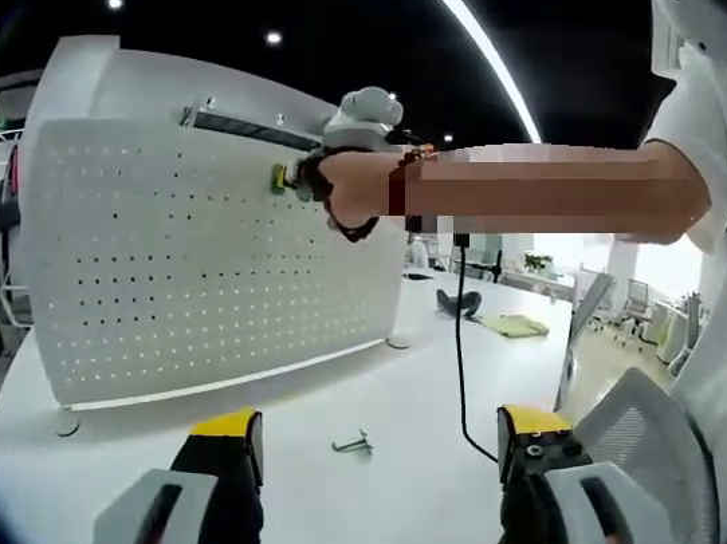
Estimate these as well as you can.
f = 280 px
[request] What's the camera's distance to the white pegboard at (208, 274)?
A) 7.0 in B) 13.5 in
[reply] B
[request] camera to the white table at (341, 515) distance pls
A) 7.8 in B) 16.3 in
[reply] A
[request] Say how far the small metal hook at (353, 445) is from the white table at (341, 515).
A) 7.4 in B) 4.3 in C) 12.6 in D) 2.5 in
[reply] B
